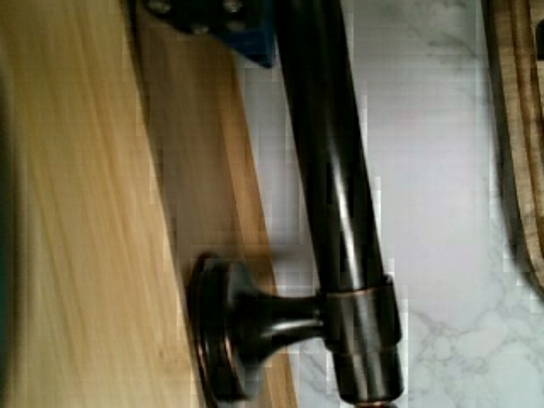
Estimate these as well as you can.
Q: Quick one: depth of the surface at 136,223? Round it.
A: 13 cm
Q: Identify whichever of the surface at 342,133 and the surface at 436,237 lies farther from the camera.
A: the surface at 436,237
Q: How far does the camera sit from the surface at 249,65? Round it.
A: 25 cm
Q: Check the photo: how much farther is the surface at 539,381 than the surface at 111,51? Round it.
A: 12 cm
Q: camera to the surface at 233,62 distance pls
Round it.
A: 24 cm
